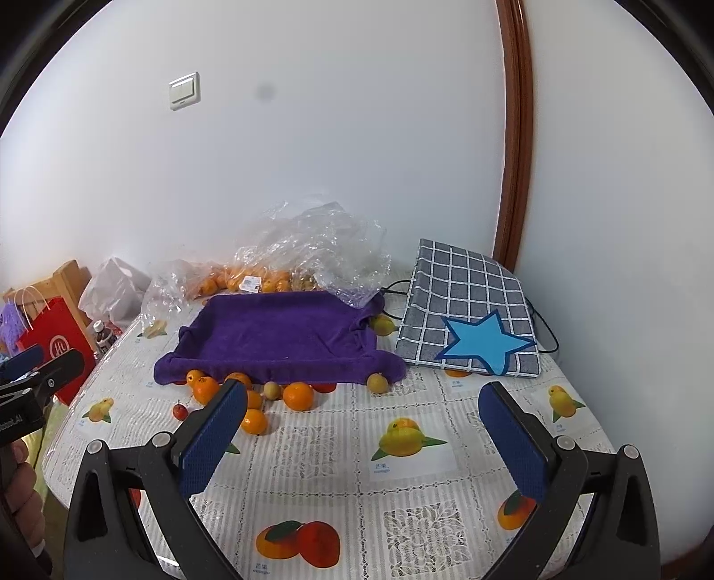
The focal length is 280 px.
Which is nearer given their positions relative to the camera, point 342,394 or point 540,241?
point 342,394

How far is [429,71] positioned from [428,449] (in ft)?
2.364

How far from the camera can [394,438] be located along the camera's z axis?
30.0cm

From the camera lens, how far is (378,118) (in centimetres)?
51.8

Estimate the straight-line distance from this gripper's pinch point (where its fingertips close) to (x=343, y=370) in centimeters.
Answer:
25.2

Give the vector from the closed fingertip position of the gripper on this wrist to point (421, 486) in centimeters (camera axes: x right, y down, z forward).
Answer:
(6.1, 15.7, 11.0)

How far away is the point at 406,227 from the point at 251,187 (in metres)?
0.398

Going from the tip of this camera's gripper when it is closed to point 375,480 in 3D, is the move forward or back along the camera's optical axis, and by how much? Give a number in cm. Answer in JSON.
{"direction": "forward", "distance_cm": 11.9}

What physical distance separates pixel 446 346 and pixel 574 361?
0.302 m

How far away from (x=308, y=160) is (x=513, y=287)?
53.1 centimetres

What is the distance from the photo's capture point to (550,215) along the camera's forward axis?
0.481 metres

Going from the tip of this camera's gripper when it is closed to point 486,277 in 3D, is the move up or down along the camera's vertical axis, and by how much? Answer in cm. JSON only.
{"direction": "up", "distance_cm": 9.0}

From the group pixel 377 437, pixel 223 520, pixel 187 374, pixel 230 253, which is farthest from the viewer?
pixel 230 253

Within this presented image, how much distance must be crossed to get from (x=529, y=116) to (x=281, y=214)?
2.155 ft

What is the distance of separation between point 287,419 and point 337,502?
13.2 centimetres

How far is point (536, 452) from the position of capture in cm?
6.0

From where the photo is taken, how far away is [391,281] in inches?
24.67

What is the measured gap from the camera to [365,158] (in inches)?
22.46

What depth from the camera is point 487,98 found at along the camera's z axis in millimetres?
476

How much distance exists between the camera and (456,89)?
47.1 cm

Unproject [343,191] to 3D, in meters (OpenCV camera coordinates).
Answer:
(-0.043, -0.263, 0.613)

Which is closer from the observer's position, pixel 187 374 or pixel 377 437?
pixel 377 437

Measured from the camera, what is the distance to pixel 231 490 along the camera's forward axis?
0.746ft

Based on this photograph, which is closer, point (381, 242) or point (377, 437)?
point (377, 437)

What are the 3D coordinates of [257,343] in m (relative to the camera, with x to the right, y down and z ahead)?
(-0.180, 0.070, 0.450)

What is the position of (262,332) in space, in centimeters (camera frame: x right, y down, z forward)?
(-18.1, 5.4, 47.8)

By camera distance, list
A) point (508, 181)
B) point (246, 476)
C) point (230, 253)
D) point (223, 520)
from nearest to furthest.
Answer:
point (223, 520) → point (246, 476) → point (508, 181) → point (230, 253)
